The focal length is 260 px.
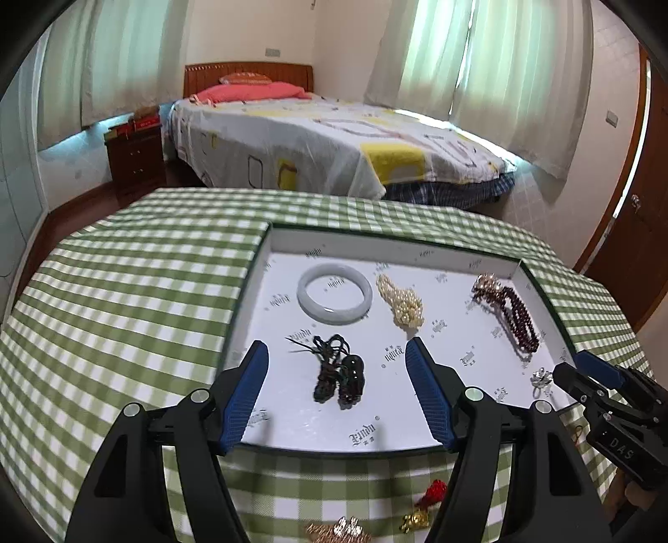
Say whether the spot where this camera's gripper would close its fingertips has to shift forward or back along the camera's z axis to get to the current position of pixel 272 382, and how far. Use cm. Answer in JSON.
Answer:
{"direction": "forward", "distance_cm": 3.8}

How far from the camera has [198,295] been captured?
21.7cm

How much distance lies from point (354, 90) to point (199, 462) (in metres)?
2.58

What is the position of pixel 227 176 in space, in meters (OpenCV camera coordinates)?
(-0.434, -0.407, 0.888)

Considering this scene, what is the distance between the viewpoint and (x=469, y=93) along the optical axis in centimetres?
118.2

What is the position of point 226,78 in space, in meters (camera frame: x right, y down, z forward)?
(-0.925, -1.668, 1.479)

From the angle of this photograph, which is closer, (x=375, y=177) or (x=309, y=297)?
(x=309, y=297)

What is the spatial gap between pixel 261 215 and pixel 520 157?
5.449ft

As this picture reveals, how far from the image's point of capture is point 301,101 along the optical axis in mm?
1473

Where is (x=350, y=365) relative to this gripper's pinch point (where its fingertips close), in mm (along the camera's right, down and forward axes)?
(9, 26, 43)

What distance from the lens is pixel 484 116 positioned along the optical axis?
1.19 metres

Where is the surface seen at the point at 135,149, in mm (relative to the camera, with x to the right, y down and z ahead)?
(-1447, -932, 1218)

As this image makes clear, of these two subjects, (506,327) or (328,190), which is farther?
(328,190)

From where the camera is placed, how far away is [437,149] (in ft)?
2.48

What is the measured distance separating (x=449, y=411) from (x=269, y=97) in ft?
6.89

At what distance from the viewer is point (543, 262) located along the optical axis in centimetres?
36.0

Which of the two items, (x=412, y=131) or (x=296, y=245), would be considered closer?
(x=296, y=245)

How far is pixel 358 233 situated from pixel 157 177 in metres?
2.00

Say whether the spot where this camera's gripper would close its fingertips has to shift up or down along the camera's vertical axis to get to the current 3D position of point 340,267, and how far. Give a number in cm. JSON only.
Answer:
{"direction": "up", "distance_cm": 4.7}

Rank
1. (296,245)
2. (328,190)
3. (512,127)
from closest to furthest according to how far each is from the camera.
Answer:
(296,245)
(328,190)
(512,127)

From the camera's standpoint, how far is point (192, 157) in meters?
1.18

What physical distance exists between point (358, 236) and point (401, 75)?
6.326 feet

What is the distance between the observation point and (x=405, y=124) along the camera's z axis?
104.0cm

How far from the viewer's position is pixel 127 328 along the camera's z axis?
172 millimetres

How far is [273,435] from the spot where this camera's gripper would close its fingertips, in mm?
78

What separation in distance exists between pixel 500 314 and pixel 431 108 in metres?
1.76

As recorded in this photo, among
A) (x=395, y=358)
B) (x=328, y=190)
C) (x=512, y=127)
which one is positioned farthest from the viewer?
(x=512, y=127)
